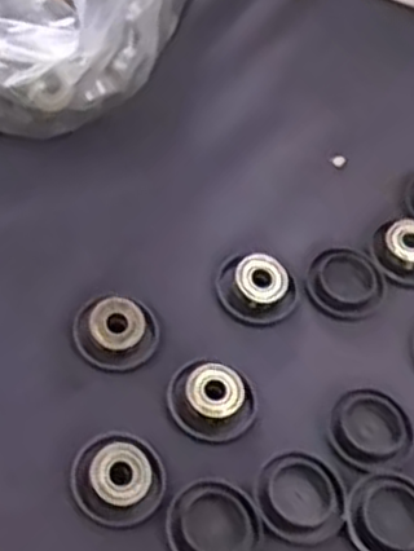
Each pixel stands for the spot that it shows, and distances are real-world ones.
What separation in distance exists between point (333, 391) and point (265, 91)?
6.36 inches

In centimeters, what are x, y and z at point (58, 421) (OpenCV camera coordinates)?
(-5.7, 5.6, 37.0)

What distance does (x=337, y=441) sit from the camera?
1.238 feet

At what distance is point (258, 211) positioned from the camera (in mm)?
431

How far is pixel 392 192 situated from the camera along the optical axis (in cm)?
44.6

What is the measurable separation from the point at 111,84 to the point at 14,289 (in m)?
0.096

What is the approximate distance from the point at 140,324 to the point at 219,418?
47 millimetres

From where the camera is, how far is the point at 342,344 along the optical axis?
0.405m

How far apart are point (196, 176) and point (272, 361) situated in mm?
92

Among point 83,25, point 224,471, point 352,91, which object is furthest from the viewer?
point 352,91

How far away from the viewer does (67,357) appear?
1.261 feet

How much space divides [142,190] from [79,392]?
0.098m

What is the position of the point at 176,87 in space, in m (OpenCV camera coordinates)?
(-0.014, -0.092, 0.458)

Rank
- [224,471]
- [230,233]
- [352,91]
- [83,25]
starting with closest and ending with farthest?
1. [83,25]
2. [224,471]
3. [230,233]
4. [352,91]

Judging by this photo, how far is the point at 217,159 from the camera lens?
0.439 meters

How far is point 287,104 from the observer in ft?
1.543

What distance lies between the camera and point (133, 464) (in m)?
0.351

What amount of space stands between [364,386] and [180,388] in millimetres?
74

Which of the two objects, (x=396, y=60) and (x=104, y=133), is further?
(x=396, y=60)

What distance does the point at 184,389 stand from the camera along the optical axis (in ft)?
1.233

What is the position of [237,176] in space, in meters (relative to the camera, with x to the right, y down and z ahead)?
(0.014, -0.046, 0.439)

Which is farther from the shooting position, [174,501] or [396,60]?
[396,60]

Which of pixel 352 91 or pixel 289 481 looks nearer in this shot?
pixel 289 481
